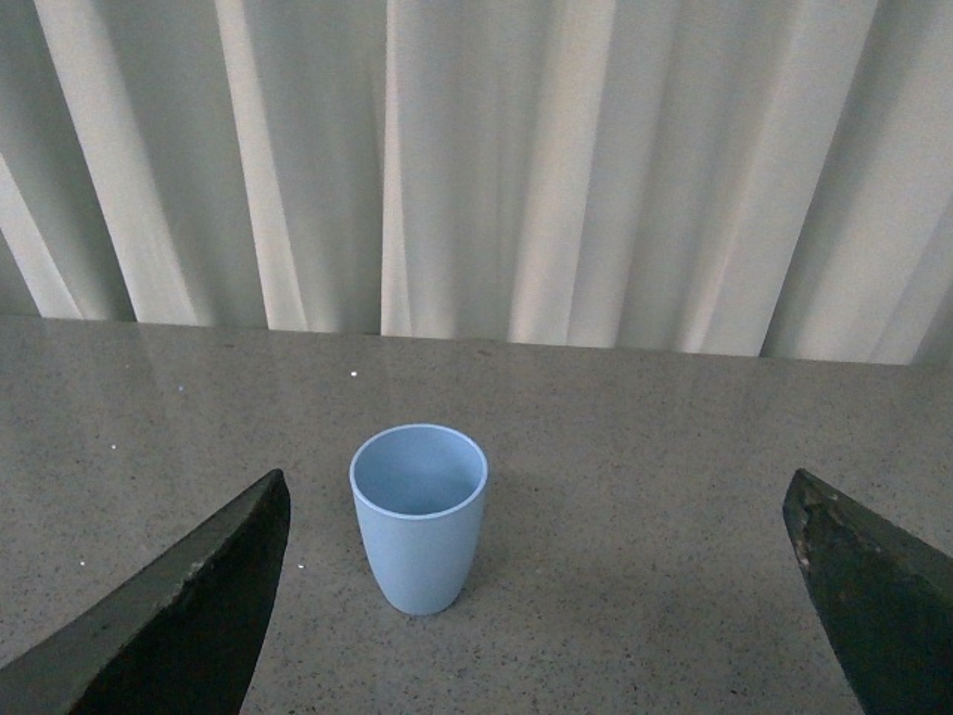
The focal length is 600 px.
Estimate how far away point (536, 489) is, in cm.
48.1
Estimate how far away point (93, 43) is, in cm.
50.8
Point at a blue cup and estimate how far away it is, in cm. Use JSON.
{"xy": [419, 475], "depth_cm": 39.5}
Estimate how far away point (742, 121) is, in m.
0.56
